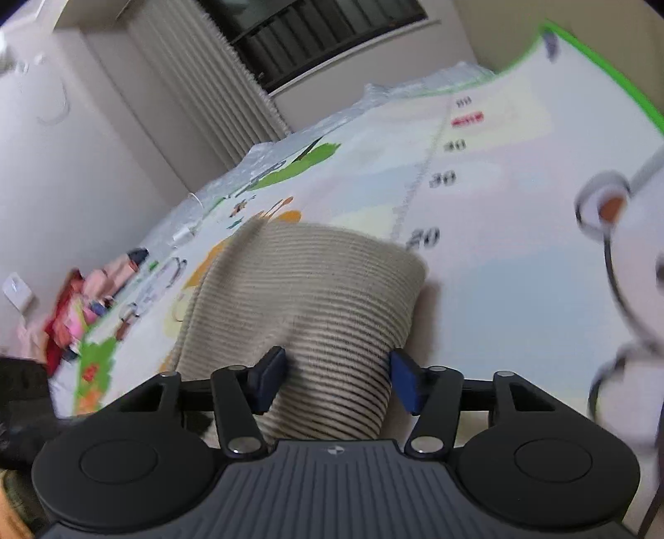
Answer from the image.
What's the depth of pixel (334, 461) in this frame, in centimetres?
5.1 centimetres
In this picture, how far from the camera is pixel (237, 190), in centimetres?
88.5 centimetres
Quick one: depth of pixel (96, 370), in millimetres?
489 millimetres
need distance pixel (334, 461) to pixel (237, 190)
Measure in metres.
0.938 metres
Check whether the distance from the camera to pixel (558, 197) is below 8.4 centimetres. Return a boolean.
false
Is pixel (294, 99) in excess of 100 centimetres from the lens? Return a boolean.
true
